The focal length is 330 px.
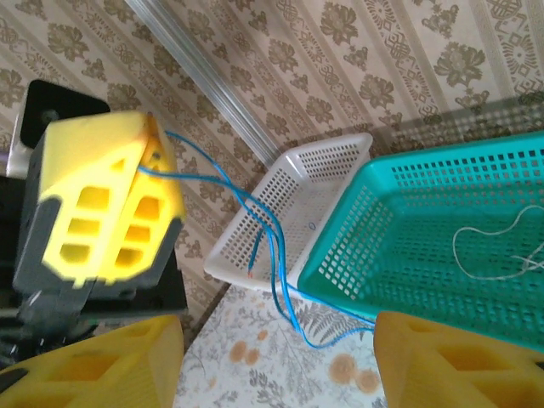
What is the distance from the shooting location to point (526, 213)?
422mm

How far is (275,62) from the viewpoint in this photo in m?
0.664

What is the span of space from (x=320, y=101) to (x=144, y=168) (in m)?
0.619

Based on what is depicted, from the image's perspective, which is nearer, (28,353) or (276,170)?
(28,353)

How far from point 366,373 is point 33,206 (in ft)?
1.397

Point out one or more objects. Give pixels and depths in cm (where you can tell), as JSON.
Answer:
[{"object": "whitish cable", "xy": [490, 234]}, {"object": "teal basket", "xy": [408, 238], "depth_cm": 51.9}]

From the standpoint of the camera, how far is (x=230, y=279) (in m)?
0.566

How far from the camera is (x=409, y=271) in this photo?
47.7cm

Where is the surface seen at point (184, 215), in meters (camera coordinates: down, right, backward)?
(0.005, -0.036, -0.133)

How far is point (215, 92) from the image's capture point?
78.8 centimetres

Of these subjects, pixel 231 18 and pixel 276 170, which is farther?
pixel 276 170

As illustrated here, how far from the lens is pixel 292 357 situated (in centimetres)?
50.5

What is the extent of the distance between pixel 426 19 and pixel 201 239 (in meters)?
0.608

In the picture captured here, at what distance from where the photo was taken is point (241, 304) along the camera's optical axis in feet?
2.204

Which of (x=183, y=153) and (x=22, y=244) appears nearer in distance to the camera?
(x=22, y=244)

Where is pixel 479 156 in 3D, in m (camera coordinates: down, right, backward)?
(-0.061, 0.266, -0.426)

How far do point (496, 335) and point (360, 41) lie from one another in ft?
1.488

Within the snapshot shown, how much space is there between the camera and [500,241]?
1.384ft
